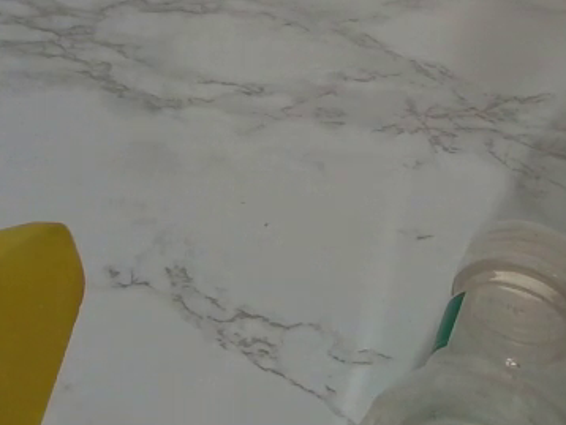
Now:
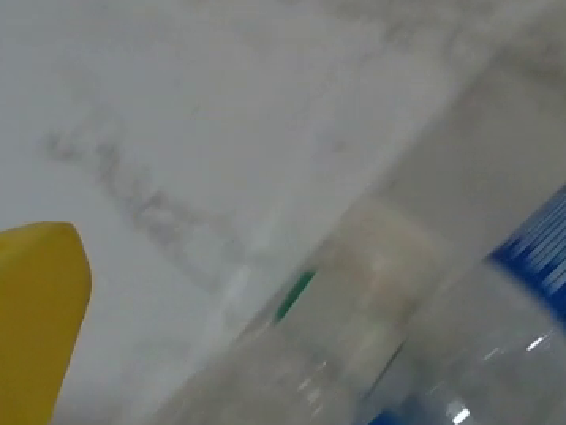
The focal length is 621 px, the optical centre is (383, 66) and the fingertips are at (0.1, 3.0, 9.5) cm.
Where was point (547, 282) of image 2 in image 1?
out of view
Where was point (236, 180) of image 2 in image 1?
[324, 282]
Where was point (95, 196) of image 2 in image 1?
[170, 320]
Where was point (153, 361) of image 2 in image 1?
out of view
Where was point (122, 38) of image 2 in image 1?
[178, 172]
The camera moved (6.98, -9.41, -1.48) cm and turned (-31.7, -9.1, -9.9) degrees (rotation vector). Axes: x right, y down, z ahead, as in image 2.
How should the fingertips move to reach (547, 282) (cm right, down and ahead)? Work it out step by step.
Same point in image 1: out of view, so can't triangulate
Estimated depth ~ 18.3 cm
Right of the camera = (x - centre x) * depth / focal length = (547 - 383) * 18.3 / 621 = 4.8 cm
Down from the camera = (y - centre y) * depth / focal length = (282 - 66) * 18.3 / 621 = 6.4 cm
Offset = (right, down, depth) - fingertips = (4.8, 6.4, 18.3) - (0.1, 3.0, 9.5) = (4.7, 3.4, 8.8) cm
Would closing now pinch that exact spot? no
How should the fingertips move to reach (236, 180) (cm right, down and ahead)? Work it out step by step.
Same point in image 1: (324, 282)
Lens distortion: small
Without the rotation = (324, 282) rotated by (31.7, 9.1, 9.9) degrees = (420, -75)
Shift in y = -75 - 180 = -255 px
Pixels from centre = -75 - 66 = -141 px
Depth = (focal length * move down - pixels from centre * move ahead) / shift = (621 * (-9.41) - (-141) * (-1.48)) / (-255) = (-5843.61 - 208.68) / (-255) = -6052.29 / (-255) = 23.7 cm
Right of the camera = (x - centre x) * depth / focal length = (236 - 383) * 23.7 / 621 = -5.6 cm
Down from the camera = (y - centre y) * depth / focal length = (180 - 66) * 23.7 / 621 = 4.4 cm
Offset = (right, down, depth) - fingertips = (-5.6, 4.4, 23.7) - (0.1, 3.0, 9.5) = (-5.7, 1.4, 14.2) cm
Would closing now pinch that exact spot? no
